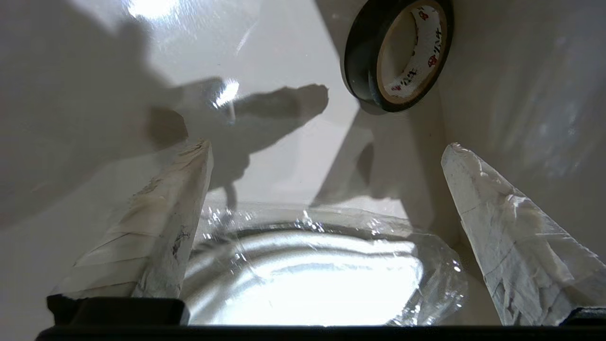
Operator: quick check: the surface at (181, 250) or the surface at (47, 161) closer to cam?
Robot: the surface at (181, 250)
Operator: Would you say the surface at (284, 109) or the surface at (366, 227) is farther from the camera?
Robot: the surface at (366, 227)
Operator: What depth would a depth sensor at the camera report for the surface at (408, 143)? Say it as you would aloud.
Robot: twenty-three centimetres
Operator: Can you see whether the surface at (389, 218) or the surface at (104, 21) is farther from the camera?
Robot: the surface at (389, 218)
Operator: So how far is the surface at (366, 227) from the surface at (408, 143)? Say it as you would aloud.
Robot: seven centimetres
